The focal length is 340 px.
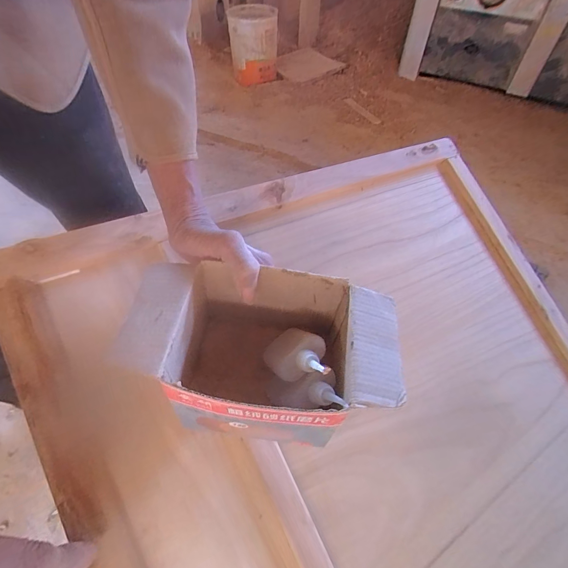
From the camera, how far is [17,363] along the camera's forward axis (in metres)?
0.295

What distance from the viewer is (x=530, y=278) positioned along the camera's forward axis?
55.1 centimetres

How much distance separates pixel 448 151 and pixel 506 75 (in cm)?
175.6

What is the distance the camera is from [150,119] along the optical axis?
0.936 ft

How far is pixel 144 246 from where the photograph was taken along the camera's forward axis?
36.3 cm

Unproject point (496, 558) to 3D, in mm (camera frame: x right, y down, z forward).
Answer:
(257, 332, 406)

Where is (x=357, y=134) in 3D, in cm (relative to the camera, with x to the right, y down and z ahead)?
(37.3, -75.5, 169.9)

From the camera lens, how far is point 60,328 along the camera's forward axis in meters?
0.319

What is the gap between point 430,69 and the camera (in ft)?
6.578

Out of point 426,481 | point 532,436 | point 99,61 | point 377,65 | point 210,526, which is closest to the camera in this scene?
point 99,61

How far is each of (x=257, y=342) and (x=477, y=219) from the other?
445 mm

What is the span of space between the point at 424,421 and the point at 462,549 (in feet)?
0.489

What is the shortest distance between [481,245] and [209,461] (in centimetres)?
49.4

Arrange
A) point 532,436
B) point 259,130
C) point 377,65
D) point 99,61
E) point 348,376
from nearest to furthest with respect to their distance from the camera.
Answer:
point 348,376
point 99,61
point 532,436
point 259,130
point 377,65

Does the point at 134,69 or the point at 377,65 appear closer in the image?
the point at 134,69

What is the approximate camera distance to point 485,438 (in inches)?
17.00

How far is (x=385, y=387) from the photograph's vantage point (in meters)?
0.229

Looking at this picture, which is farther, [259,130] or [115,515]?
[259,130]

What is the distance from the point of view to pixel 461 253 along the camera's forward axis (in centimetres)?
52.4

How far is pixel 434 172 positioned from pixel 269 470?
505 millimetres

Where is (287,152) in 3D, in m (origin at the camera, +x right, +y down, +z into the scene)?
(0.018, -0.631, 1.604)

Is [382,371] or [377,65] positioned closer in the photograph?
[382,371]

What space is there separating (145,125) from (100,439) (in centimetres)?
28.0
